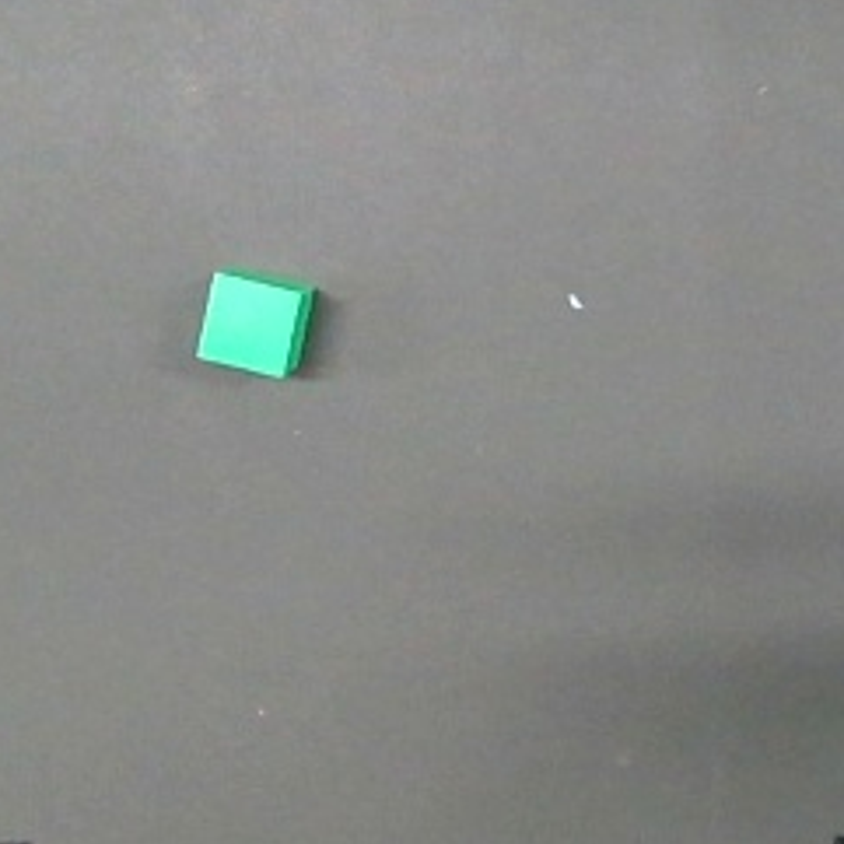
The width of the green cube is 4.2 cm.
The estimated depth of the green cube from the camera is 53.9 cm.
